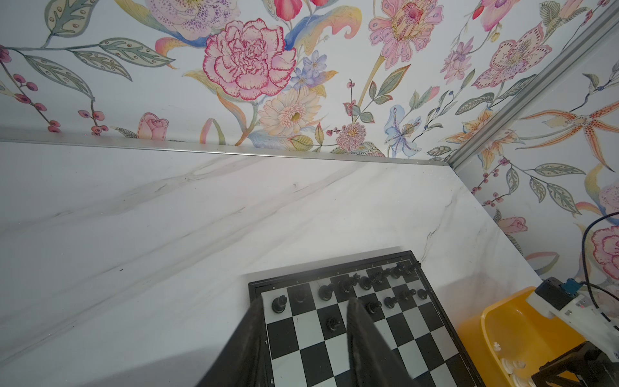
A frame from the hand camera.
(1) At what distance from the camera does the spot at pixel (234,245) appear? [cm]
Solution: I'd say 34.1 cm.
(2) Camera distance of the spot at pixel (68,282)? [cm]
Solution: I'd say 25.1 cm.
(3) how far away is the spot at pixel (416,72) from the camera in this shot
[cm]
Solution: Depth: 50.4 cm.
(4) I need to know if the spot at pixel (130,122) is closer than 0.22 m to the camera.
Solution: no
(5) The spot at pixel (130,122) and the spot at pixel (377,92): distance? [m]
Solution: Approximately 0.516 m.
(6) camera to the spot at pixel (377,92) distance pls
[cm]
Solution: It's 51.7 cm away.
